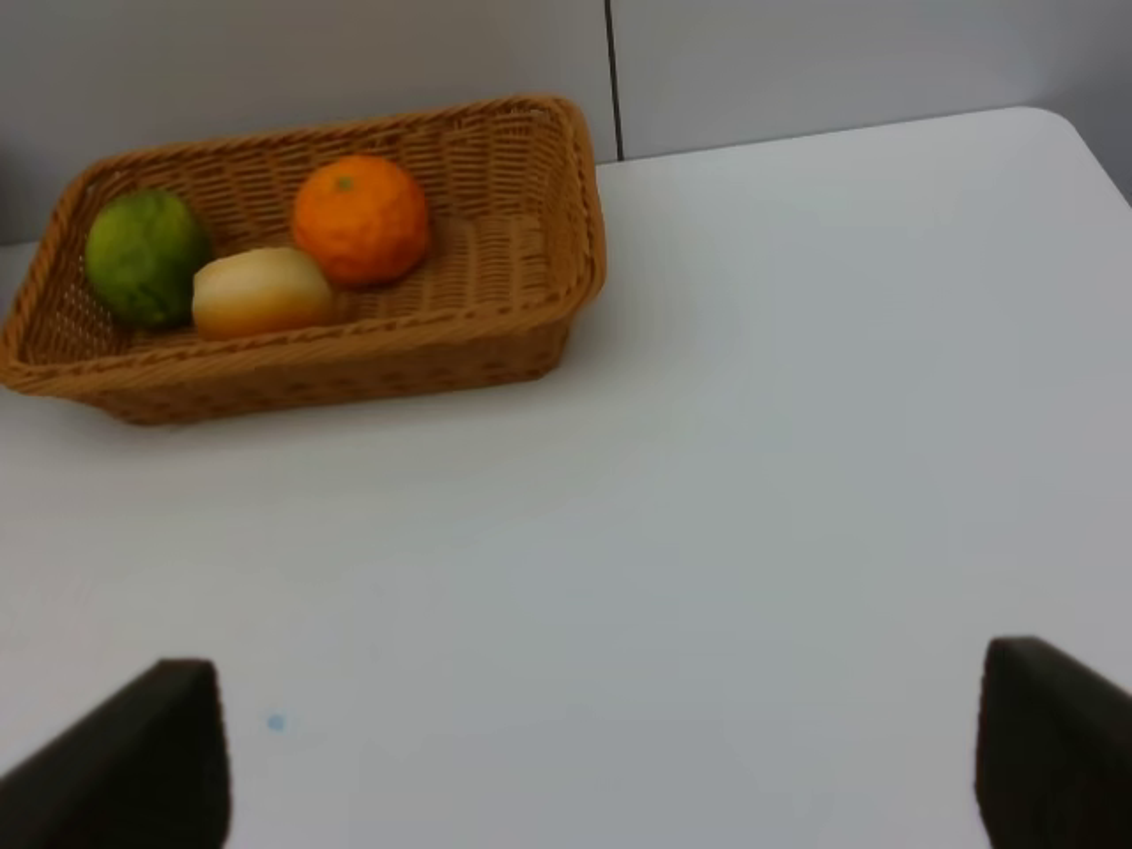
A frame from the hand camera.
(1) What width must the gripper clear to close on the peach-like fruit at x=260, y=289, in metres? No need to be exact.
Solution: 0.04
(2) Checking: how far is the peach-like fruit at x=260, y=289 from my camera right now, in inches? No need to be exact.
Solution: 20
